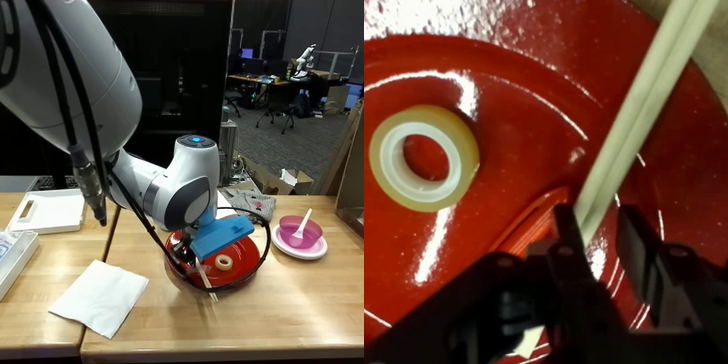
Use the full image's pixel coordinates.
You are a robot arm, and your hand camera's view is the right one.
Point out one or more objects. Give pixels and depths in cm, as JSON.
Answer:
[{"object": "chopsticks", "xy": [641, 116], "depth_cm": 14.6}]

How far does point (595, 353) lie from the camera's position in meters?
0.077

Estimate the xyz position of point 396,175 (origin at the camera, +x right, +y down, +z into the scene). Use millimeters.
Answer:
(-65, -3, 177)

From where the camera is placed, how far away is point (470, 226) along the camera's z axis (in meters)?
0.194

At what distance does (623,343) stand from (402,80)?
13.6 cm

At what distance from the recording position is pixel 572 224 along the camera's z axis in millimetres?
148

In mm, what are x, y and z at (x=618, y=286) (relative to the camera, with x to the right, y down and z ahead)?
(33, 49, 193)

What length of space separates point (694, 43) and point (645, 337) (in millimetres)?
94

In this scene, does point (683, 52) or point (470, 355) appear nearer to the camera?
point (470, 355)

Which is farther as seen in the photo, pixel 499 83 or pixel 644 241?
pixel 499 83

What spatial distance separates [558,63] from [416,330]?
107 mm

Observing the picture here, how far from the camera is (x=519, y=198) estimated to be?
184mm

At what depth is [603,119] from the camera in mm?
163

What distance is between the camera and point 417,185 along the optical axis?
179mm

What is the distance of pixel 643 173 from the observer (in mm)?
164

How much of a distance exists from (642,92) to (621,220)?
2.05 inches

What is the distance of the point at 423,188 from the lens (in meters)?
0.179

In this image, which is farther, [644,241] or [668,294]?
[644,241]
